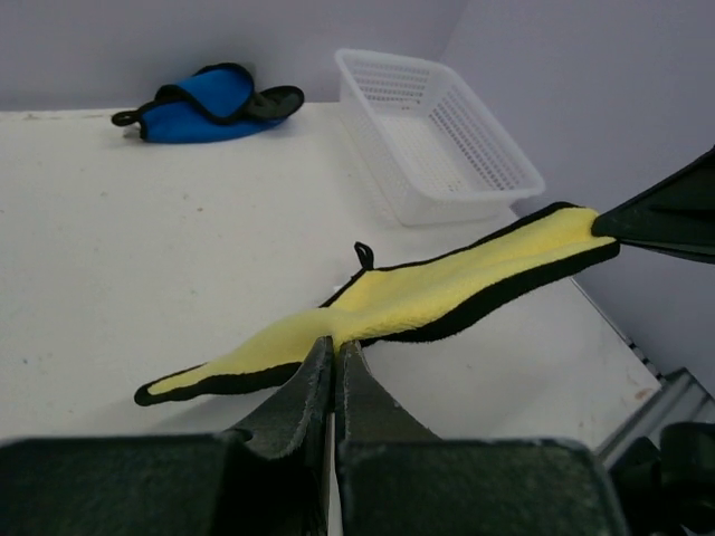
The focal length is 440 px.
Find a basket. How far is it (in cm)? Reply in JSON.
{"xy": [442, 161], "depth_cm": 81.3}
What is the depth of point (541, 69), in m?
0.748
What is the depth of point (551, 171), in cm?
78.1
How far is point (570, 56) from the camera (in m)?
0.707
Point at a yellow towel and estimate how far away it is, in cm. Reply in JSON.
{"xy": [426, 300], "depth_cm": 16.0}
